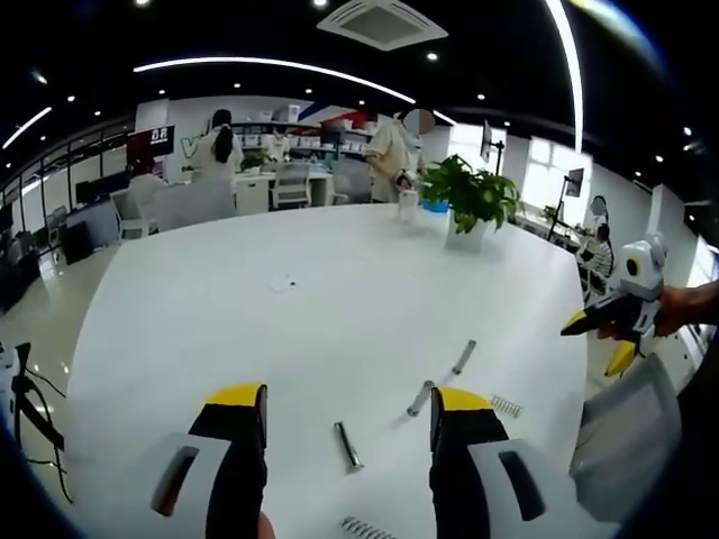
The distance of the surface at (507, 145) from the surface at (540, 226) is about three hundred thirty-two centimetres.
The scene depth at the surface at (335, 318) is forty centimetres.
Along the camera's viewing axis, the surface at (540, 226) is two hundred forty centimetres out.
The surface at (153, 332) is at a depth of twenty-nine centimetres.
The surface at (316, 356) has a depth from the camera of thirty-two centimetres.
